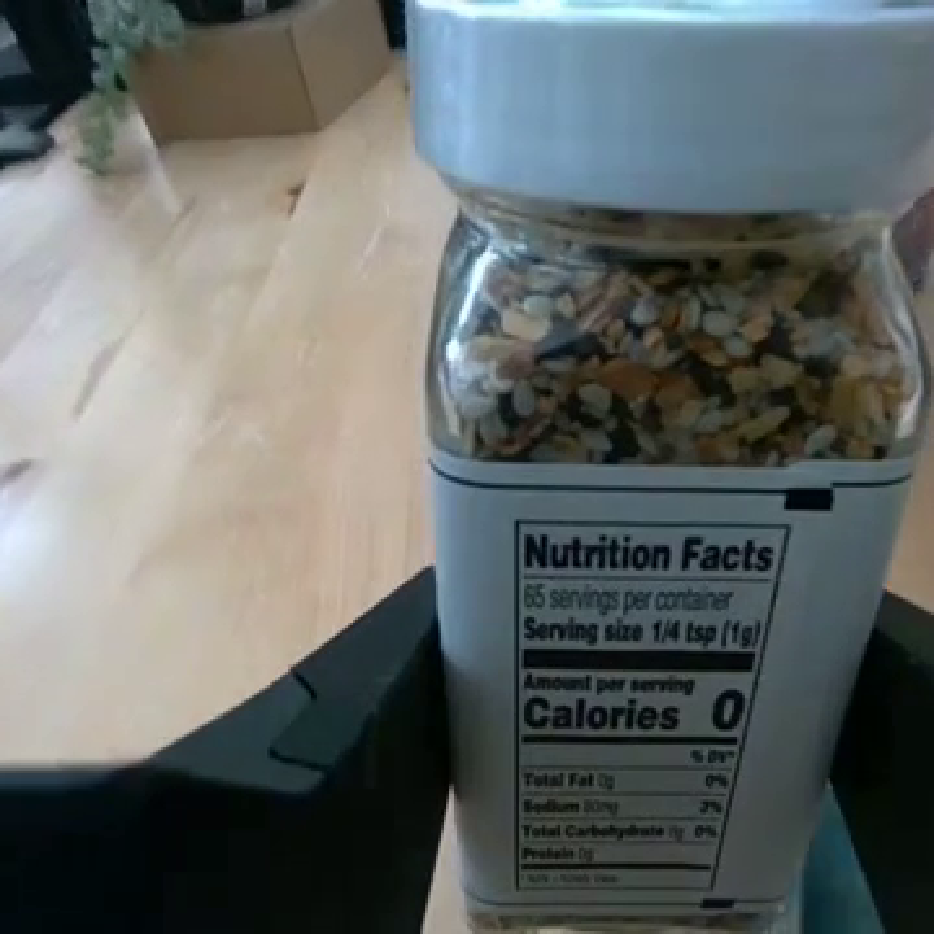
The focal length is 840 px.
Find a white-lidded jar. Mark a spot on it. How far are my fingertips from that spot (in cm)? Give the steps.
Where the fingertips would meet: at (638, 610), depth ≈ 10.9 cm
White-lidded jar: at (683, 151), depth ≈ 5.6 cm
Ahead = object depth - fingertip depth = 5.6 - 10.9 = -5.3 cm
Right of the fingertips ≈ -0.2 cm
Down from the fingertips ≈ -4.0 cm
Total distance = √(ahead² + right² + down²) = √((-5.3)² + (-0.2)² + (-4.0)²) = 6.6 cm
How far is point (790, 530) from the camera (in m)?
0.069
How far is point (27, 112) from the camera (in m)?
0.530
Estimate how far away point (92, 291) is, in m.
0.325
